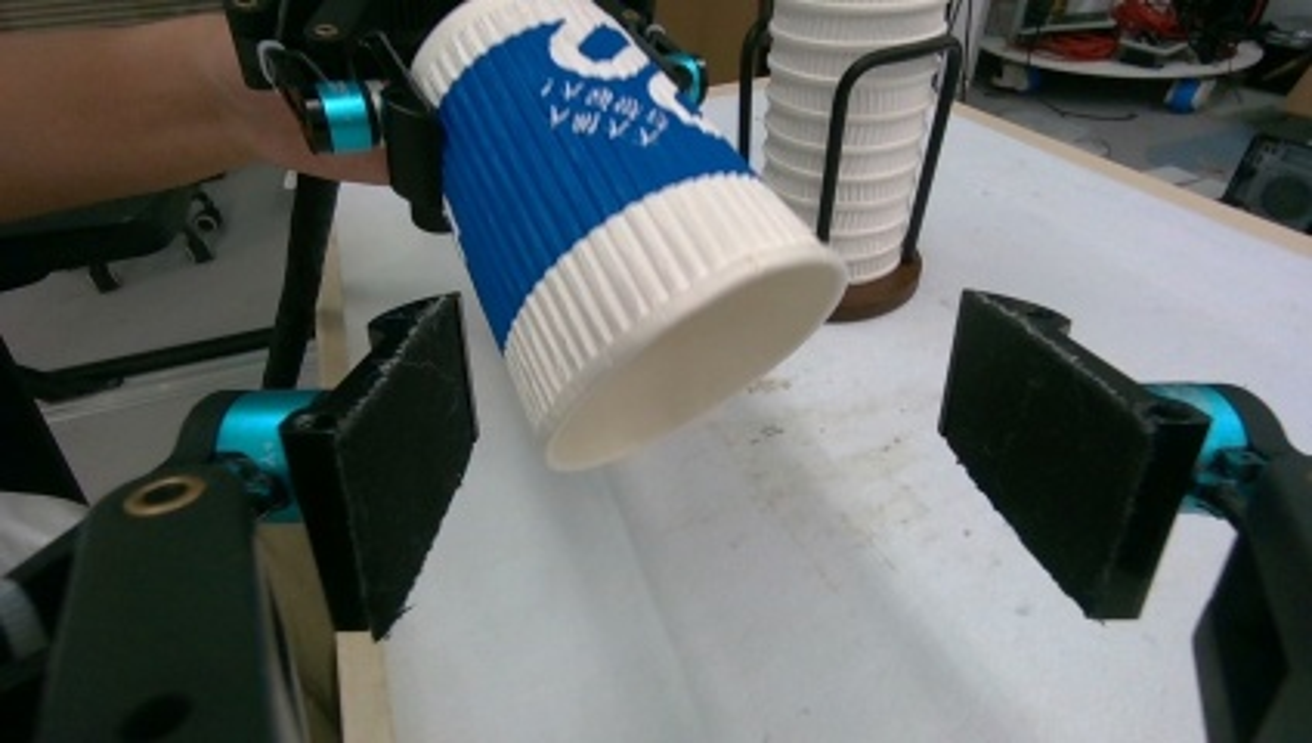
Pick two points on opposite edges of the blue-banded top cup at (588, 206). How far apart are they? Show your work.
True size ≈ 5.6 cm
Edge pixels: (468, 267), (723, 139)
Size in the image = sqrt((723 - 468)^2 + (267 - 139)^2) = 285 px
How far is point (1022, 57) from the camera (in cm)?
267.8
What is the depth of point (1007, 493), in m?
0.095
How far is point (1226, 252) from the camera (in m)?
0.382
